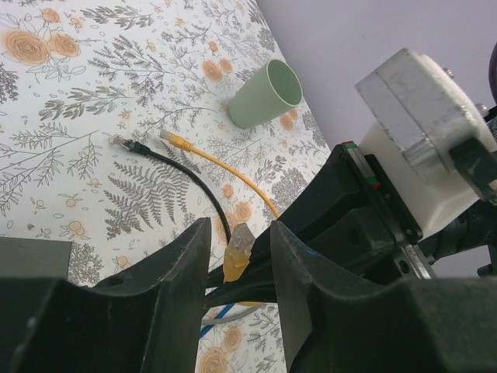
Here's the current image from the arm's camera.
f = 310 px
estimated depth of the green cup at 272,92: 0.423 m
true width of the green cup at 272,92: 0.070 m
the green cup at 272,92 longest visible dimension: 0.121 m
